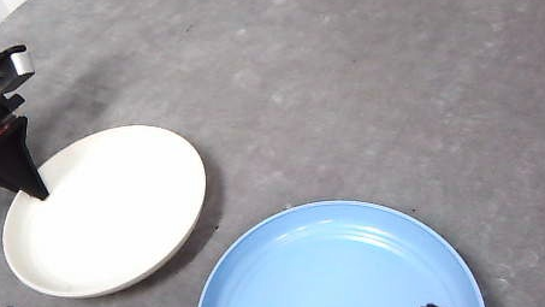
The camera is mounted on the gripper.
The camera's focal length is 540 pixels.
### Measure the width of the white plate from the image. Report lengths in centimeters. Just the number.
19.6

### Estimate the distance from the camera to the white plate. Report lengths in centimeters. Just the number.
52.3

